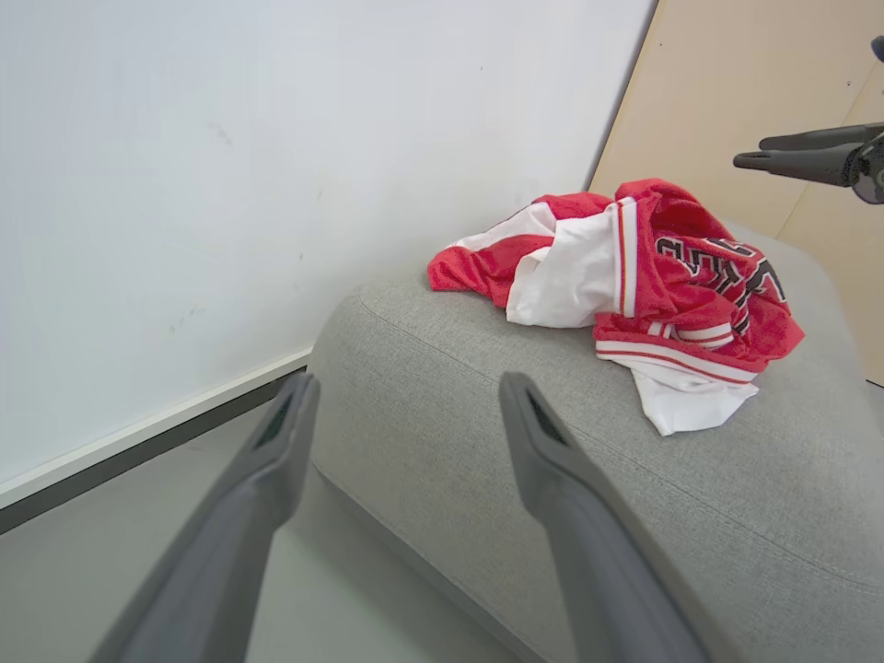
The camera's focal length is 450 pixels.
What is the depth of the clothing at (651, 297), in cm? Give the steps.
Physical span: about 25.1 cm
Opposite edges: (516, 213), (763, 368)
Span in pixels = sqrt((763 - 516)^2 + (368 - 213)^2) = 292 px
Distance from the camera = focal length * physical span / span in pixels = 450 * 25.1 / 292 = 38.7 cm
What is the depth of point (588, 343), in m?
0.41
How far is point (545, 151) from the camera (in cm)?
119.7
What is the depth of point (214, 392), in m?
0.69
